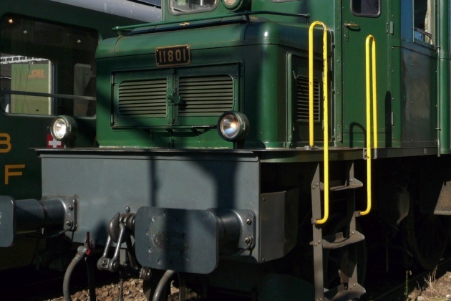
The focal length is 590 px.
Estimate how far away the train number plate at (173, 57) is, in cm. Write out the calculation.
Edges: (155, 57), (190, 54)
Real size ~ 28.1 cm
Size in the image = sqrt((190 - 155)**2 + (57 - 54)**2) = 35 px
Distance = focal length * real size / size in the image = 590 * 28.1 / 35 = 473.7 cm
